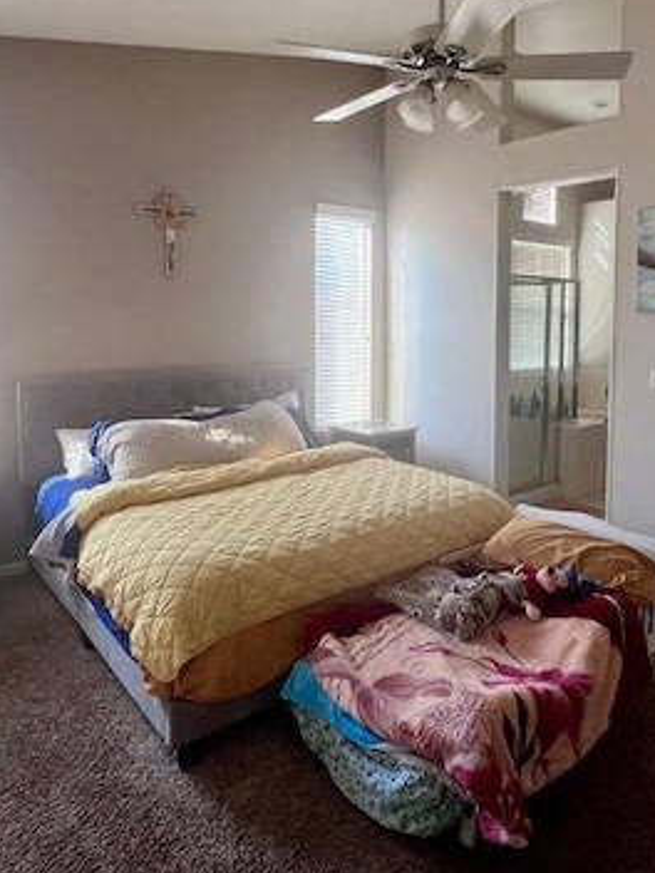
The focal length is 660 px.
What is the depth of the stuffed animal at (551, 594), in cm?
230.7
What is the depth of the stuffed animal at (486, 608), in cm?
219.5
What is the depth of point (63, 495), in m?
3.311
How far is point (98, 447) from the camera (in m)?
3.406
